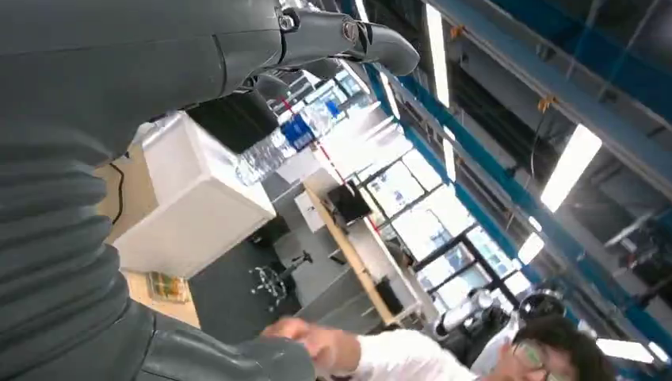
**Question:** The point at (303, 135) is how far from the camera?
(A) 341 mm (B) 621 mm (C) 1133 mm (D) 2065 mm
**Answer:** (B)

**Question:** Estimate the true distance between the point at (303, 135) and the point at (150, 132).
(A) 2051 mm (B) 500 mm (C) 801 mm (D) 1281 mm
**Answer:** (B)

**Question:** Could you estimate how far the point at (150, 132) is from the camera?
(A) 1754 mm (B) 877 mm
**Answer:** (B)

